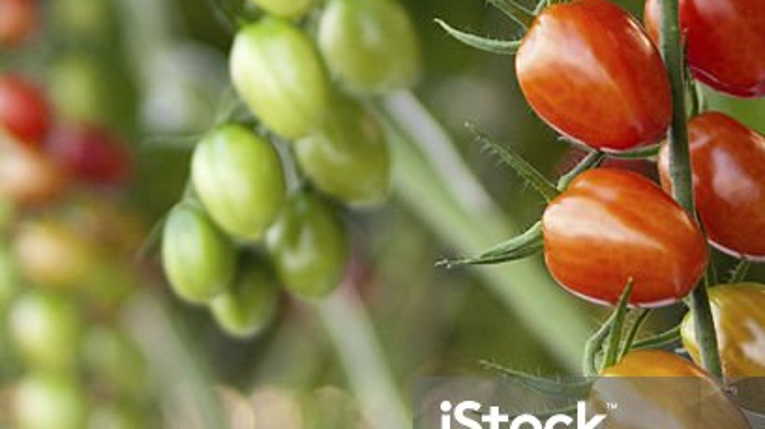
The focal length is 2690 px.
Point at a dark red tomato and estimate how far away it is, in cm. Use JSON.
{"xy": [621, 240], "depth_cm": 54.4}
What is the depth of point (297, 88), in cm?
69.2
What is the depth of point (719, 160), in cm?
57.8
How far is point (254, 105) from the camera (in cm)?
69.3
